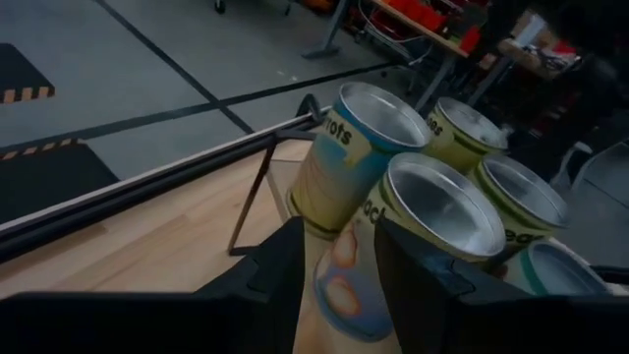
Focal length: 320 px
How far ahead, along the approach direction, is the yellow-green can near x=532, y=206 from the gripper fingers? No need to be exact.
Approx. 8 cm.

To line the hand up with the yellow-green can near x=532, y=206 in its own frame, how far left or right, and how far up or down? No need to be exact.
You'd move 12 cm to the right and 3 cm down.

